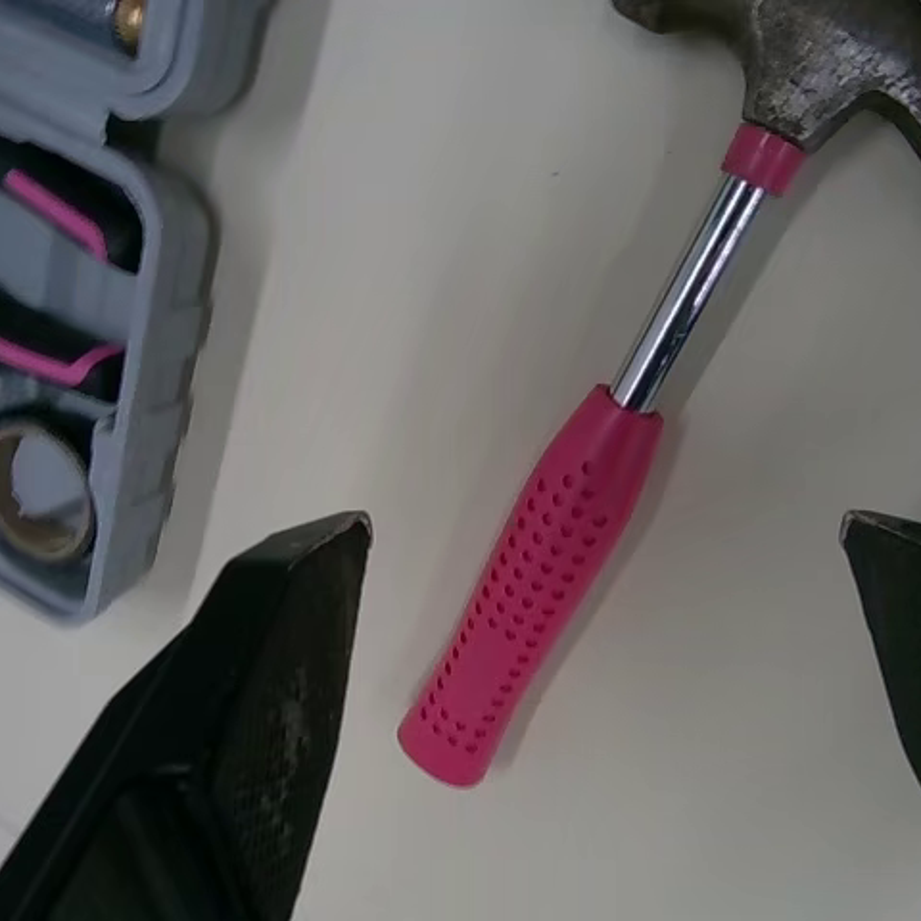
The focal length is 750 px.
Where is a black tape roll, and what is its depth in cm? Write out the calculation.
Pixel: (52, 542)
Edges: (32, 407), (32, 559)
Span in pixels = 559 - 407 = 152 px
Real span ≈ 4.0 cm
Depth = focal length · real span / span in pixels = 750 · 4.0 / 152 = 19.7 cm
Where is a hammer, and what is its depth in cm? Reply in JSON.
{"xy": [820, 58], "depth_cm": 11.2}
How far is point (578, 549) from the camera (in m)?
0.151
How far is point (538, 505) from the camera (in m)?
0.152
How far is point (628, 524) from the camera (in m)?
0.161
